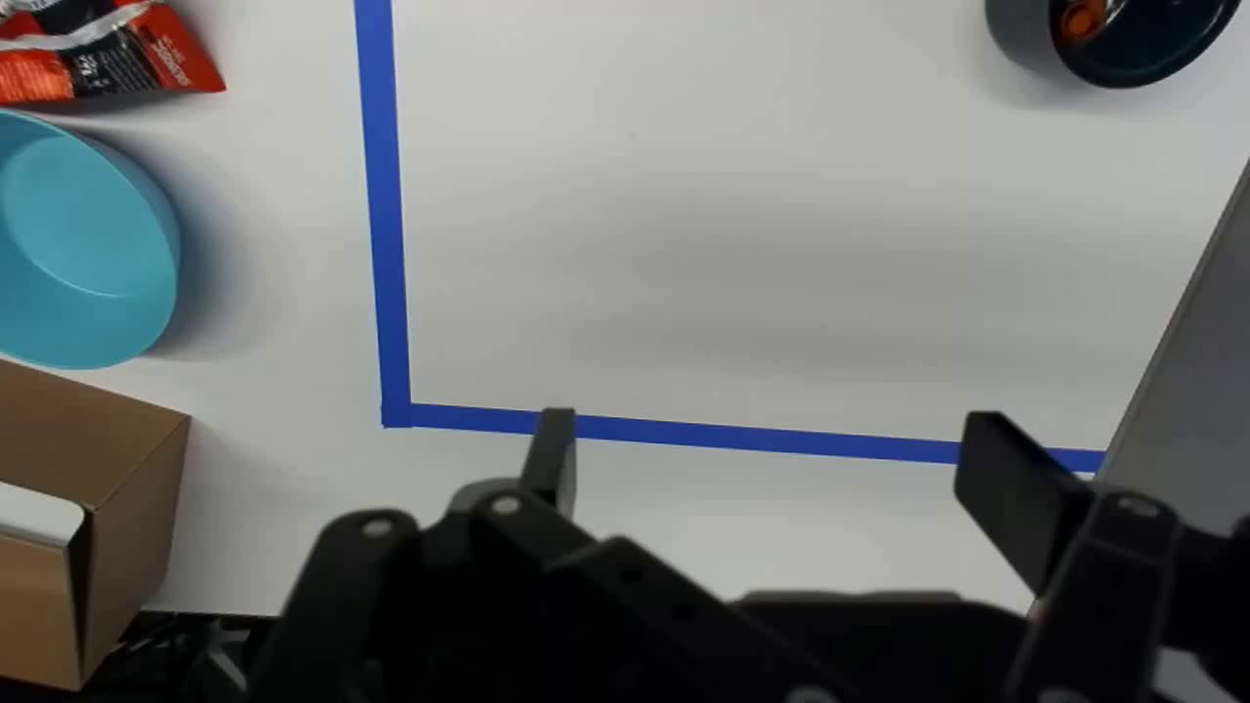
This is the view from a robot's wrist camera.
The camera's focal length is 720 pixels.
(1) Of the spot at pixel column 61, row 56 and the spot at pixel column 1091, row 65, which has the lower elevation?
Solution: the spot at pixel column 61, row 56
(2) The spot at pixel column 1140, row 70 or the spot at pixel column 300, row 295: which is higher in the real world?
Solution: the spot at pixel column 1140, row 70
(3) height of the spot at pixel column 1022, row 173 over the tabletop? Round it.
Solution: 0 centimetres
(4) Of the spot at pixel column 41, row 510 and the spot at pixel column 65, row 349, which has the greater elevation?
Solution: the spot at pixel column 41, row 510
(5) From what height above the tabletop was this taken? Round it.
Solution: 51 centimetres
